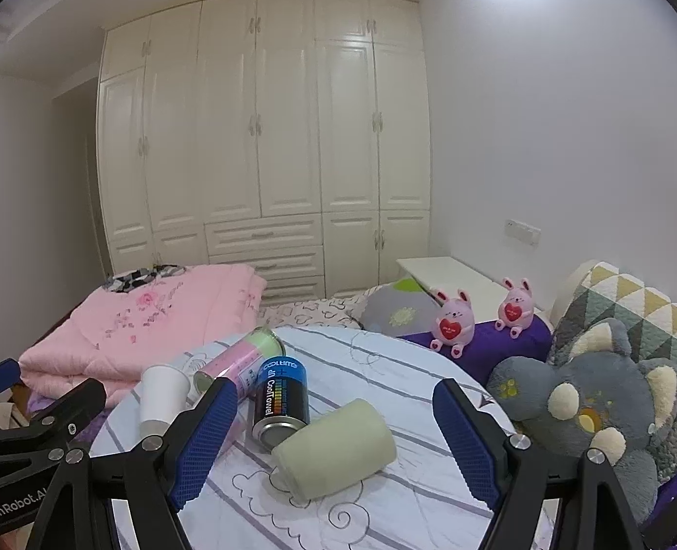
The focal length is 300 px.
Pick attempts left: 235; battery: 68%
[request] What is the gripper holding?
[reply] Nothing
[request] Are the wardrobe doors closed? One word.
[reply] Yes
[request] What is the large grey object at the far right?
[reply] A stuffed toy
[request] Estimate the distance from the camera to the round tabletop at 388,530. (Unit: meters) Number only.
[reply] 0.19
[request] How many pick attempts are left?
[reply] There are 235 pick attempts left.
